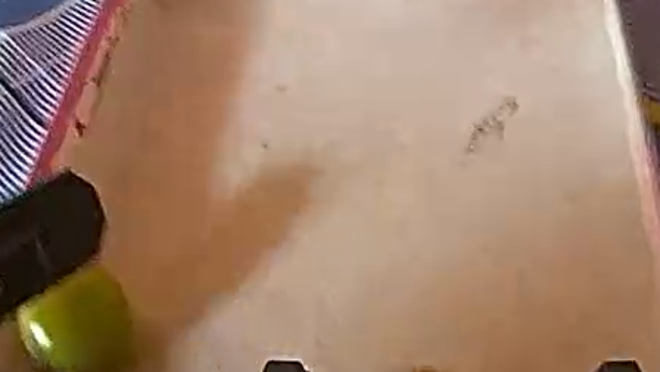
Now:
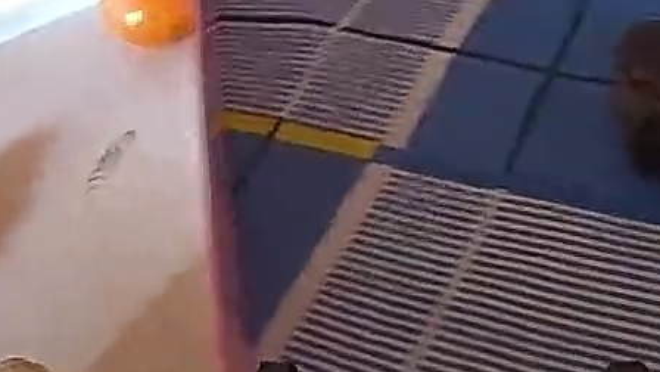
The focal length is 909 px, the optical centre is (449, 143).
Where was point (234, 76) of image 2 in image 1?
[634, 53]
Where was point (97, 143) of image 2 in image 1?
[471, 106]
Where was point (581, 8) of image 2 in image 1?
out of view
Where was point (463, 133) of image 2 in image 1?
out of view
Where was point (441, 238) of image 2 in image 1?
out of view
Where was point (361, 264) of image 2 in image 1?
out of view
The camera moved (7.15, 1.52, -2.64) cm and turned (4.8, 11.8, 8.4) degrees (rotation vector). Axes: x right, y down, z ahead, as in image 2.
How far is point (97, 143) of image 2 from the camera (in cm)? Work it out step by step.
Match in image 1: (471, 106)
Lens distortion: too large to triangulate
Depth ≈ 29.7 cm
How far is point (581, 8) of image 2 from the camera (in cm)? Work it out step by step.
Match in image 1: out of view, so can't triangulate
Depth ≈ 30.5 cm
